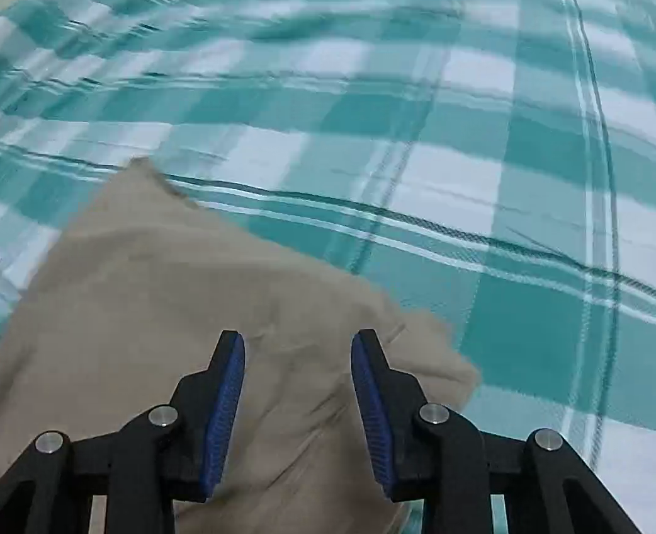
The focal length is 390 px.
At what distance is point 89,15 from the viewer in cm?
62.0

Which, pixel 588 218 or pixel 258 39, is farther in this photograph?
pixel 258 39

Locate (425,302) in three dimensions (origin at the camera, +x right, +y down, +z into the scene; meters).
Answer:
(0.061, 0.022, 0.235)

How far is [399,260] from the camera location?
0.25 metres

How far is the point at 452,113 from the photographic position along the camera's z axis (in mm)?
325

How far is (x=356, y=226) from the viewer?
0.27 m

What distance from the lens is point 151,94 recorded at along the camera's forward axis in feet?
1.48

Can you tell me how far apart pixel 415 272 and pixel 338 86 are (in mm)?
237

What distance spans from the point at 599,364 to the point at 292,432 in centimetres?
18.2

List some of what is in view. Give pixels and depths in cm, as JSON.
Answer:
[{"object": "pants", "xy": [165, 300], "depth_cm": 21.2}, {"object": "bed", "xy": [541, 186], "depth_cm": 26.6}]

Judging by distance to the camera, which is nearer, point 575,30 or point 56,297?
point 56,297

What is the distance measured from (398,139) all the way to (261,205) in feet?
0.43

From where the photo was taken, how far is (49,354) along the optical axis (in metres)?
0.20

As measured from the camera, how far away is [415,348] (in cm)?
18.7

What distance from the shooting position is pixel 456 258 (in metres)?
0.25

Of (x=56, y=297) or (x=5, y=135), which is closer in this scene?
(x=56, y=297)

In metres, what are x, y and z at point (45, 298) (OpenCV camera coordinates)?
(-0.200, 0.026, 0.222)

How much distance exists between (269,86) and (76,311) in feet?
1.04
